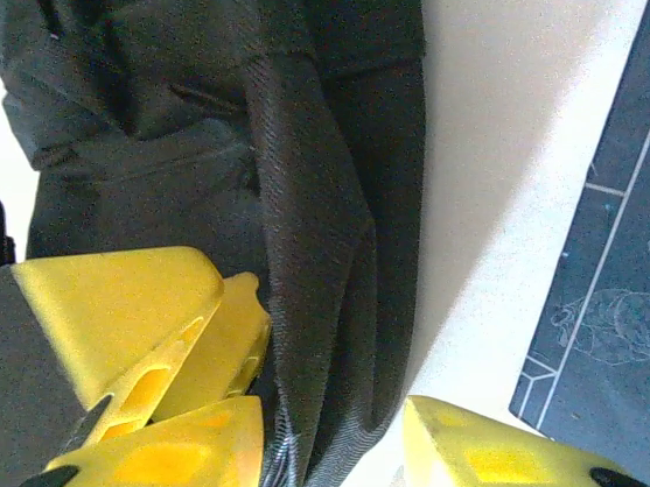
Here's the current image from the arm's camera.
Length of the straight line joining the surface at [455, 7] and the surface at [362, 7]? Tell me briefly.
I'd say 2.6 cm.
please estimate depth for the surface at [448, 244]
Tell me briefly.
Roughly 14.4 cm.
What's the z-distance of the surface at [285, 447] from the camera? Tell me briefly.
I'd say 11.5 cm.
